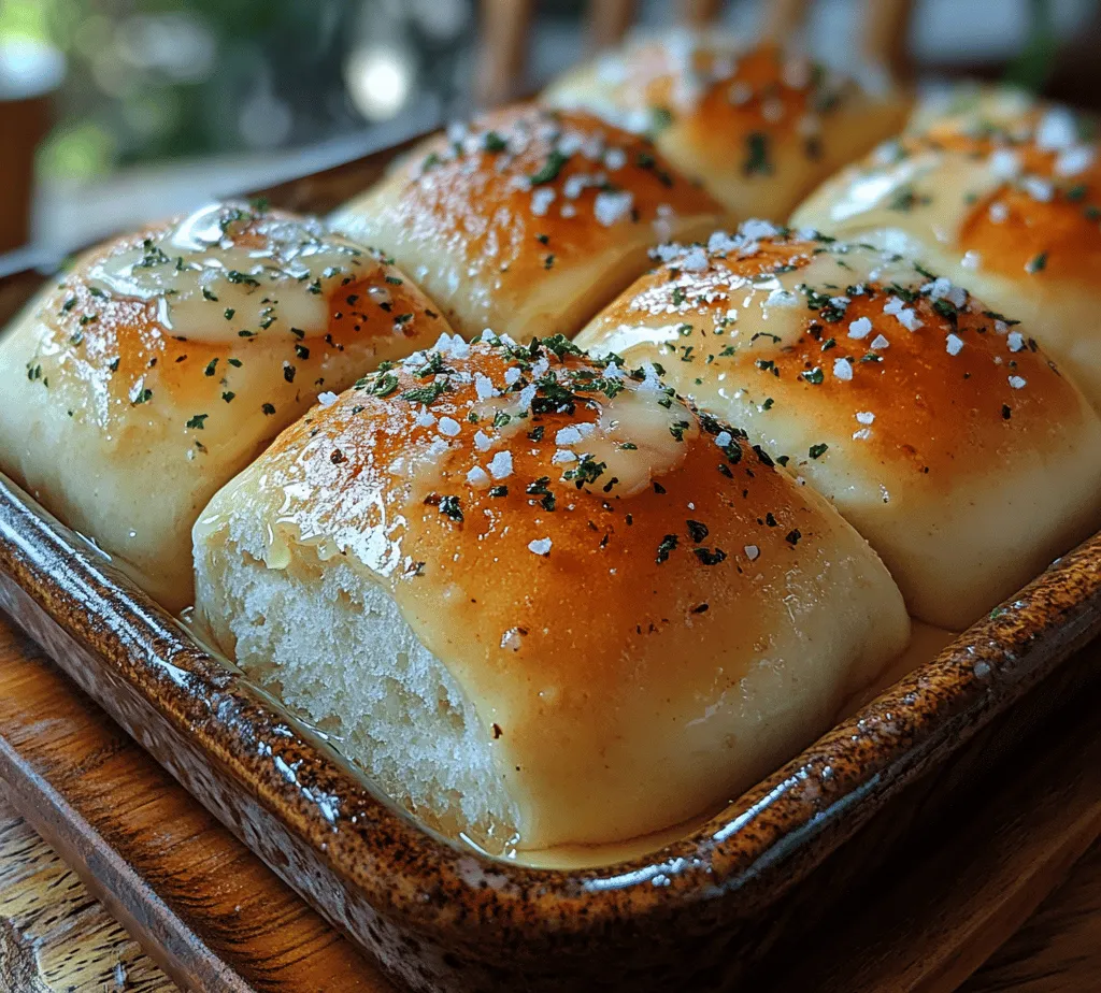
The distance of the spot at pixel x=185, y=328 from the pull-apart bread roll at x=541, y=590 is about 2.5 inches.
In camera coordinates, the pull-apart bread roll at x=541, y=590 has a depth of 9.0 inches.
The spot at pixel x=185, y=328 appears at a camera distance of 10.1 inches.
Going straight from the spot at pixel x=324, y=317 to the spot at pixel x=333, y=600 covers 1.8 inches.
